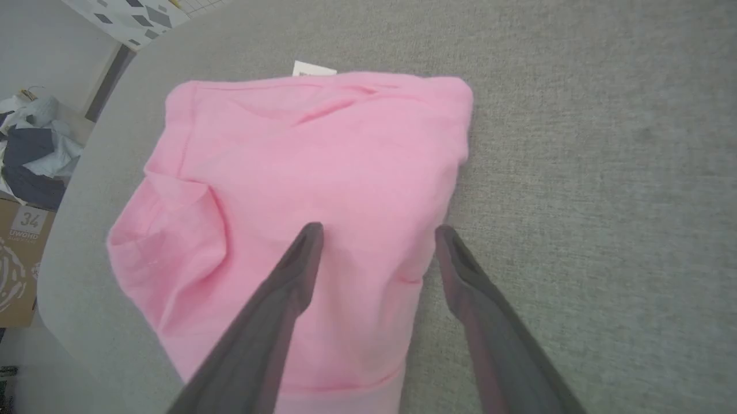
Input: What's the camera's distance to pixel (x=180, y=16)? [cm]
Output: 106.5 cm
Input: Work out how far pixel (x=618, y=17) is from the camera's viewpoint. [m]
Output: 0.143 m
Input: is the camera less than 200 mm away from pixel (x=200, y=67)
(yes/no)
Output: No
